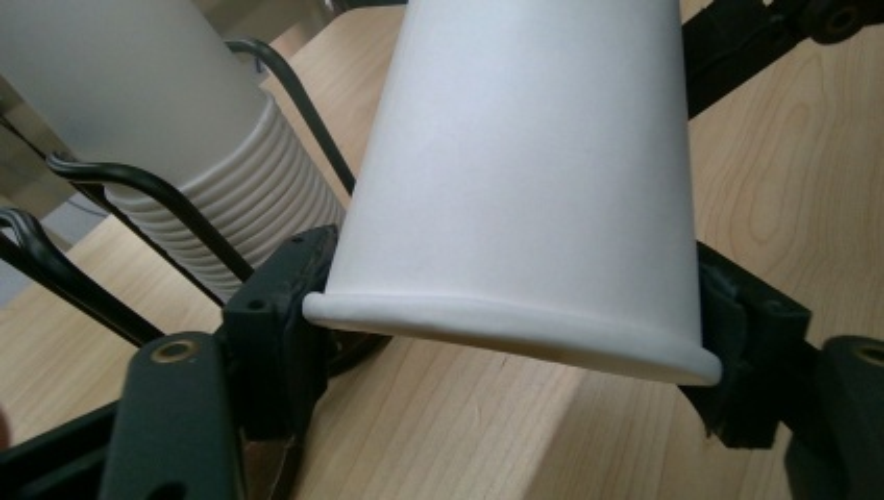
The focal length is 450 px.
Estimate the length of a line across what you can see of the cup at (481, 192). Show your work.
Physical size ~ 5.6 cm
Edges: (355, 192), (691, 192)
Apparent size = 691 - 355 = 336 px
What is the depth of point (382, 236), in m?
0.07
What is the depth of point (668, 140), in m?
0.07
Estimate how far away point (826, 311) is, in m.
0.17
